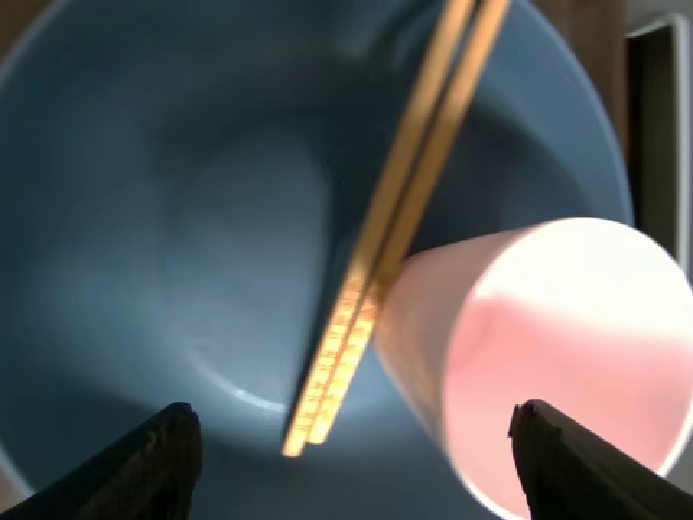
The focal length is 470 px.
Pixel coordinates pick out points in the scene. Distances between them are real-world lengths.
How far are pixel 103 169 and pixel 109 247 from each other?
2.5 centimetres

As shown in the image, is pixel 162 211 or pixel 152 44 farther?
pixel 162 211

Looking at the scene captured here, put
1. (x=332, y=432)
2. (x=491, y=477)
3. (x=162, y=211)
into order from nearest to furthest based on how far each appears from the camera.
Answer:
(x=491, y=477) < (x=162, y=211) < (x=332, y=432)

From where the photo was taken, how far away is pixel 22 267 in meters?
0.126

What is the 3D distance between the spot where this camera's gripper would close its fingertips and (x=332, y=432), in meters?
0.094

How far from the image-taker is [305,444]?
17.9cm

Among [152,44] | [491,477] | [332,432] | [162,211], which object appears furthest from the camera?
[332,432]

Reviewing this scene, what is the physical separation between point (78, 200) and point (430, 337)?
110 mm

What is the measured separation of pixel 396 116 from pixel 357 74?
0.85 inches

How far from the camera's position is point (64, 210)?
0.137m

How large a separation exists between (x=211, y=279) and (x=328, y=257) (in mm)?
43

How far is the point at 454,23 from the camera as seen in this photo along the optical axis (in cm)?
13.8

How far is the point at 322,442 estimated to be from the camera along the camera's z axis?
0.179m

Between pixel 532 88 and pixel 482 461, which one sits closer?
pixel 482 461

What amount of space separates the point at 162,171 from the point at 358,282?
76mm

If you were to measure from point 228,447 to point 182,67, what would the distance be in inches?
5.12

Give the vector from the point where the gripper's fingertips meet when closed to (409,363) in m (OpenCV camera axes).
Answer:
(0.017, -0.006, 0.032)

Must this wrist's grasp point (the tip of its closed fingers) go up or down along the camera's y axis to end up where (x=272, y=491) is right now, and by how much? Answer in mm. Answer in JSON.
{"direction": "down", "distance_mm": 48}

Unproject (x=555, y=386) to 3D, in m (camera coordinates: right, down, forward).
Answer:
(0.067, 0.041, 0.149)

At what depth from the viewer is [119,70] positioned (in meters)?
0.133

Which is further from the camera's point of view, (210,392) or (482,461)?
(210,392)

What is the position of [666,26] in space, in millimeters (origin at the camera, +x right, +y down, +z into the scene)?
(132, -96, 190)

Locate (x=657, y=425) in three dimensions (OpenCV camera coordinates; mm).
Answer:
(83, 44, 122)

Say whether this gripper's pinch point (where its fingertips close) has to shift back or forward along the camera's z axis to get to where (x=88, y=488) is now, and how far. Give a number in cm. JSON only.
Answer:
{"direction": "back", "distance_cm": 3.3}

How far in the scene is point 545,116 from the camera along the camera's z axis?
16.8cm

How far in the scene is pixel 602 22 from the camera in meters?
0.204

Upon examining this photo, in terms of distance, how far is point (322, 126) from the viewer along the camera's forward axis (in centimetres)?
17.5
